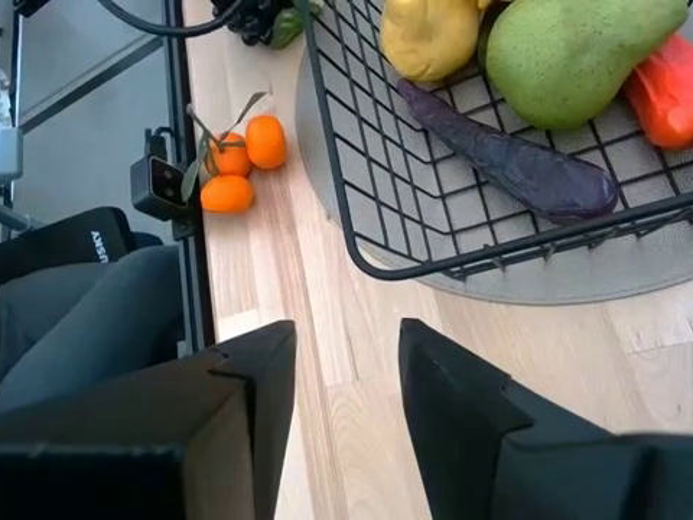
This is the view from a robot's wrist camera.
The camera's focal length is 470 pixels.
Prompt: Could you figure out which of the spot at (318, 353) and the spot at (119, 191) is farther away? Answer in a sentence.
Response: The spot at (119, 191) is further away.

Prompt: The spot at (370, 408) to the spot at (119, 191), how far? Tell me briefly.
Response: ~1.600 m

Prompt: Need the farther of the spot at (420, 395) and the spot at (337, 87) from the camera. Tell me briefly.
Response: The spot at (337, 87), I'd say.

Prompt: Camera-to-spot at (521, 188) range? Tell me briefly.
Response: Roughly 0.284 m from the viewpoint.

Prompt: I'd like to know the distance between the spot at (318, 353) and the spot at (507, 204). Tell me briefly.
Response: Approximately 0.168 m.

